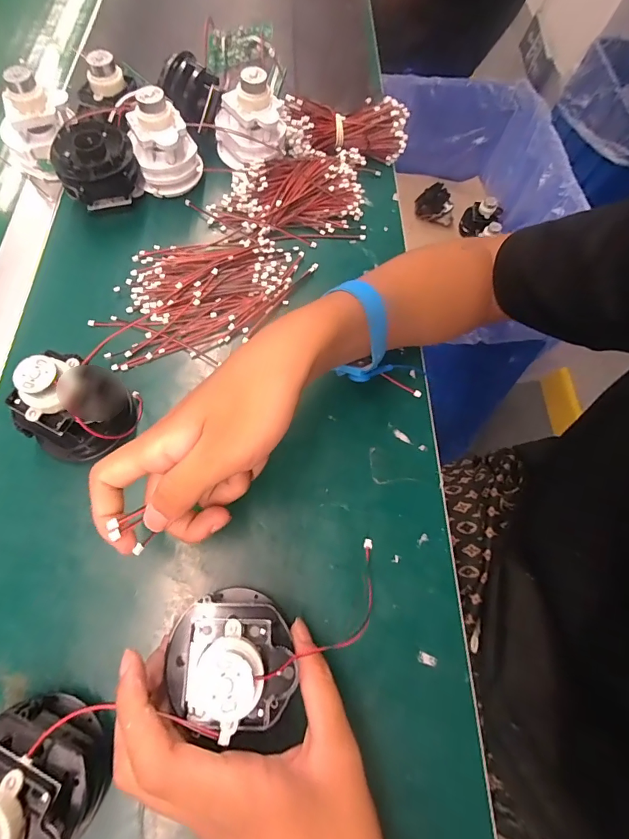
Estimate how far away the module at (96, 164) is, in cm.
38.5
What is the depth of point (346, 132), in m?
0.41
